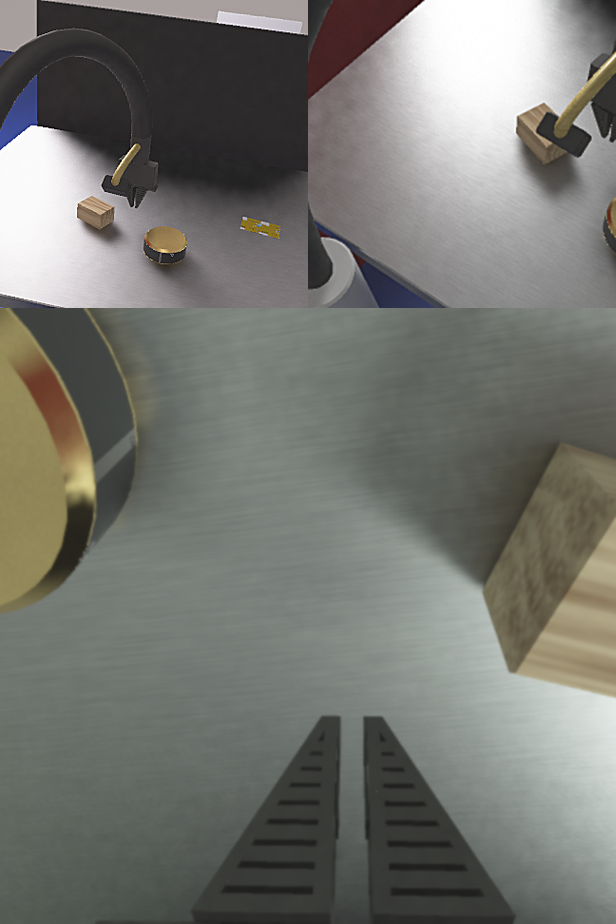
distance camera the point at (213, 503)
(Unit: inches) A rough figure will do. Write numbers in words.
Six inches.
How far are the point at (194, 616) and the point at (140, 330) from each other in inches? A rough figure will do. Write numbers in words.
Three inches.
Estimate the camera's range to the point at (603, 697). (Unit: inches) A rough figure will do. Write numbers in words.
Seven inches.
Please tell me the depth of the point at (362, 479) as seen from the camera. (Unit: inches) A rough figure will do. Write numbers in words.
Six inches.
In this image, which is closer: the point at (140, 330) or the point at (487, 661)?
The point at (140, 330).
